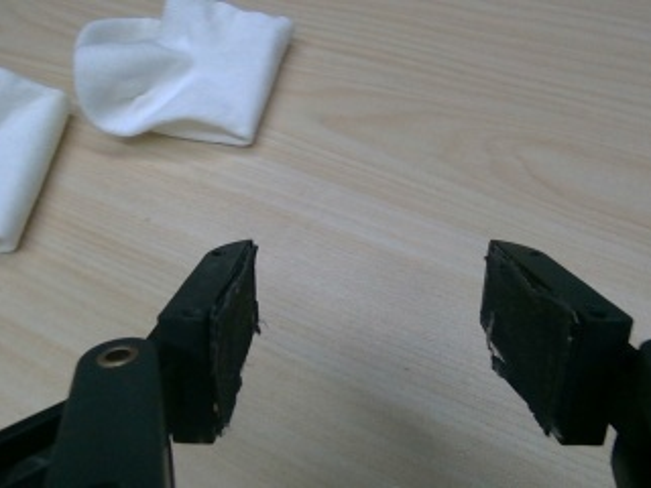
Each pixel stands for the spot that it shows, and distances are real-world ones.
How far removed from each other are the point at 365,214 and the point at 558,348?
11.2 cm

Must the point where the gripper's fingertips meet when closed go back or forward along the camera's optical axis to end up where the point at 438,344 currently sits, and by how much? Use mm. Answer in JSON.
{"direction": "forward", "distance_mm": 35}

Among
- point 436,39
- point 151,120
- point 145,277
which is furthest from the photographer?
point 436,39

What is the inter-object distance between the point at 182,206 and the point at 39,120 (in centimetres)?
7.9

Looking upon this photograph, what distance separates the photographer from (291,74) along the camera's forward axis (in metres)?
0.223

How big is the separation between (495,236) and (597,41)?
141mm

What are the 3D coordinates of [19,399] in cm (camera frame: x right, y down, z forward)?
(-10.0, 5.1, 14.5)

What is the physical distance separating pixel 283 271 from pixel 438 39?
0.514 feet

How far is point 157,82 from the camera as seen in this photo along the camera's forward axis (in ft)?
0.655

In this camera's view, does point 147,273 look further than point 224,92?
No

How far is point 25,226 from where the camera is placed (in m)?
0.181

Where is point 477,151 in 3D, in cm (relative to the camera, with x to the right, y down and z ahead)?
(6.6, -4.0, 19.1)

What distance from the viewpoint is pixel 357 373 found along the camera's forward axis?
14.4 centimetres

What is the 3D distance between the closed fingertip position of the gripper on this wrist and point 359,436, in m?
0.056

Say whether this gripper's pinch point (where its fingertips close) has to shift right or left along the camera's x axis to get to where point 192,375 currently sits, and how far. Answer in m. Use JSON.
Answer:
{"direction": "left", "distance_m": 0.031}

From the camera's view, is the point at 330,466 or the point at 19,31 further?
the point at 19,31

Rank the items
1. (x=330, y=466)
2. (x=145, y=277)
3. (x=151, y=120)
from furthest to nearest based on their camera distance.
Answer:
(x=151, y=120)
(x=145, y=277)
(x=330, y=466)

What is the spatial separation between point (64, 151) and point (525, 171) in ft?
0.671

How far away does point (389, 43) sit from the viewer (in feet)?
0.764

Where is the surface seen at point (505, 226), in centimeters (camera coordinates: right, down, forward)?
(7.0, -0.7, 17.1)

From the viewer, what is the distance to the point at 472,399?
13.8cm

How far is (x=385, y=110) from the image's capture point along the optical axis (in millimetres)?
207

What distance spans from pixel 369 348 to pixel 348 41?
0.167 meters

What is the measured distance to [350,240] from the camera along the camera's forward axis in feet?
0.559

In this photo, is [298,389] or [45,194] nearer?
[298,389]

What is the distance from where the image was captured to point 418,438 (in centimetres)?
13.3

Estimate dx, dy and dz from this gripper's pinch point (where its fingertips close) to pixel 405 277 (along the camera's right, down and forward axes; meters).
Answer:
(0.019, 0.006, 0.049)
